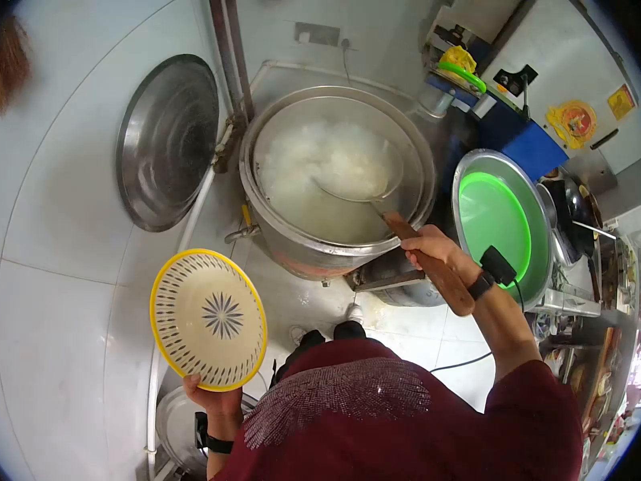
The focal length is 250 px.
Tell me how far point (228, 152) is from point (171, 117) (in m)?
0.327

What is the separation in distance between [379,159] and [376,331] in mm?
901

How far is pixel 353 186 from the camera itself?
657mm

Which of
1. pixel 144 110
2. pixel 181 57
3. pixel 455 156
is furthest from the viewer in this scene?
pixel 455 156

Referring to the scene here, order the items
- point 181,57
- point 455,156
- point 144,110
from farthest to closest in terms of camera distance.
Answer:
point 455,156
point 181,57
point 144,110

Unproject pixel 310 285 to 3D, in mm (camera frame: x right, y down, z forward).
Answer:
(-53, 234, 1262)

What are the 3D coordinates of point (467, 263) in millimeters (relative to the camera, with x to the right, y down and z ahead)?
(227, 33, 329)

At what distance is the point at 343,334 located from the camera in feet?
3.447

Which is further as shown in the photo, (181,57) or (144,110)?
(181,57)

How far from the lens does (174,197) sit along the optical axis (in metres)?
0.518

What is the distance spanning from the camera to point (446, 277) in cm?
32.6

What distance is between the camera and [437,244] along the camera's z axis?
364 millimetres

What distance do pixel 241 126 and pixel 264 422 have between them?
2.617 ft

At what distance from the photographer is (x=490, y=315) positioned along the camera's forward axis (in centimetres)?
29.2

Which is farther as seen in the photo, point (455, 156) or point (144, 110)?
point (455, 156)

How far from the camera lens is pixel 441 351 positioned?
1284 mm

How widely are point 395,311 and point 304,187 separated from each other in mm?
995

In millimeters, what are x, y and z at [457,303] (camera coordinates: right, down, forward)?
(189, 84, 292)

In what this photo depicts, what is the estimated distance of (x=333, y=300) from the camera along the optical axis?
1281 millimetres

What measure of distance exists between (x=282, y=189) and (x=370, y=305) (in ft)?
2.933

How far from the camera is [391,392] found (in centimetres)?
20.4

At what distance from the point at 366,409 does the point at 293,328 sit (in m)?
1.096
